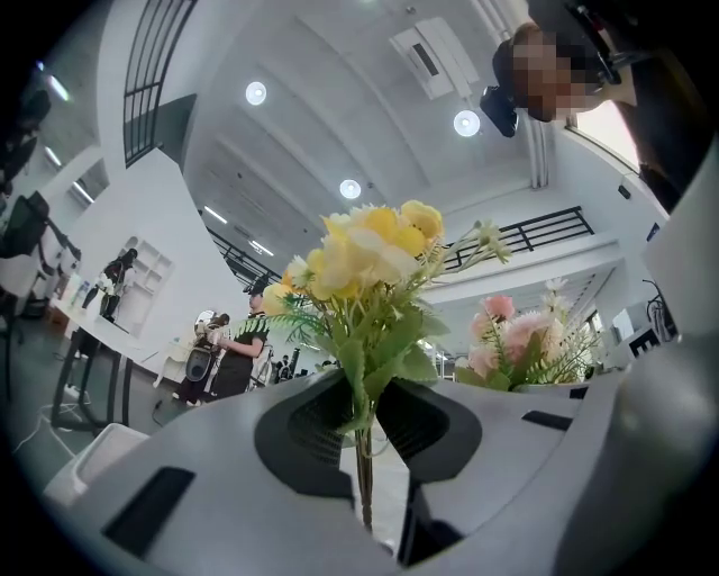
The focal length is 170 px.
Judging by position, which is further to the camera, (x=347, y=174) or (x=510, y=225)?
(x=347, y=174)

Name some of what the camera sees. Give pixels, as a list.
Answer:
- thin stems [364,478]

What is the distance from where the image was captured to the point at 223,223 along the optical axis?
5387mm

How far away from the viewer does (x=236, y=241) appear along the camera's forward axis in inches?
241.20

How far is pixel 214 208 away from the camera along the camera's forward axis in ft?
16.285

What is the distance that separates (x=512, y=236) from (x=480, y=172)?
2180 mm

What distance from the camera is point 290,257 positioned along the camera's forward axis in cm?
700.0

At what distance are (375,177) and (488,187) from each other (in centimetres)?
278.3

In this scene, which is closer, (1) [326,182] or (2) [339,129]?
(2) [339,129]

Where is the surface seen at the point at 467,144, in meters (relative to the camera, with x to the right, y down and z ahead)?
(2.431, -3.214, 2.763)

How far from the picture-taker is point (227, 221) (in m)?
5.451

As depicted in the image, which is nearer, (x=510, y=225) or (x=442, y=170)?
(x=510, y=225)

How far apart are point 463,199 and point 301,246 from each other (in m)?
5.735

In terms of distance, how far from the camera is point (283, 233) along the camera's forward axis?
5.989 meters

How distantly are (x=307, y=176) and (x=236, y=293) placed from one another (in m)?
3.697

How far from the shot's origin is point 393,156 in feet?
11.445

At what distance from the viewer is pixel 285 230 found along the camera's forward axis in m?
5.860

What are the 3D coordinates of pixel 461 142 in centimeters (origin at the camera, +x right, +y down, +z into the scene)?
(226.5, -324.5, 277.3)
